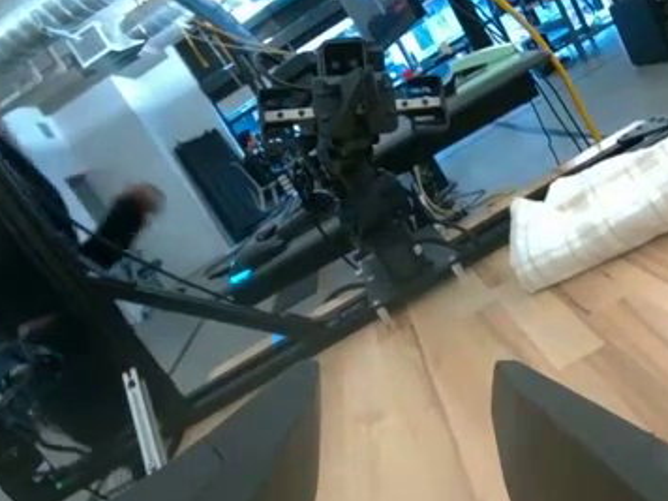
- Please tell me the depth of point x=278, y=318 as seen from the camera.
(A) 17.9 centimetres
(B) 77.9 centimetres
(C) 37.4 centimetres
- B
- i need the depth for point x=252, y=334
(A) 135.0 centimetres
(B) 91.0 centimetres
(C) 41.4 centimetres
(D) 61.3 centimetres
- B
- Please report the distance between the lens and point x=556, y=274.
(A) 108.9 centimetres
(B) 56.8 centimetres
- B
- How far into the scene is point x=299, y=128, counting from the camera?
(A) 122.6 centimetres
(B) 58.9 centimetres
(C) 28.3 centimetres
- B
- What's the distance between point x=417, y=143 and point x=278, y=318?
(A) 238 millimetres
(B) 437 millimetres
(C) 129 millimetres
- B
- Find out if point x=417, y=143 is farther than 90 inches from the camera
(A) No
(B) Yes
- A
